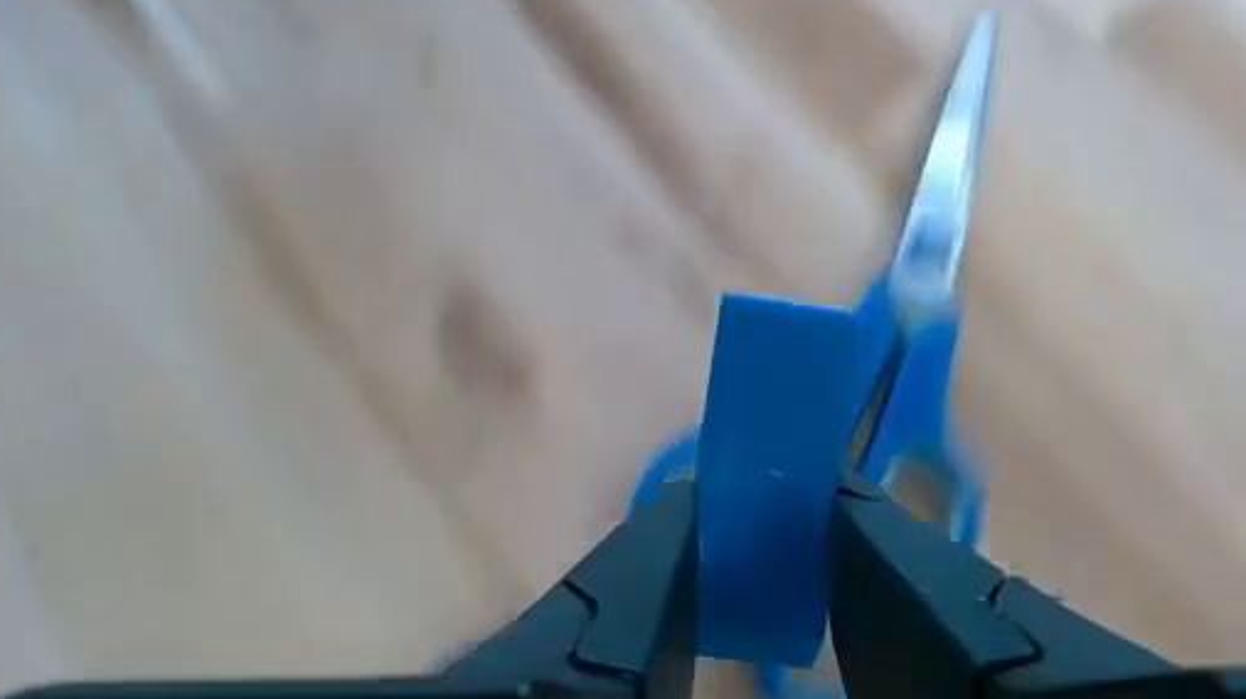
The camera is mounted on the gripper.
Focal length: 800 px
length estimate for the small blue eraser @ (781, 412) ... 44 millimetres
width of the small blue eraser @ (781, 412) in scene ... 17 millimetres
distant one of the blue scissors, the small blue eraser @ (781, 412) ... the blue scissors
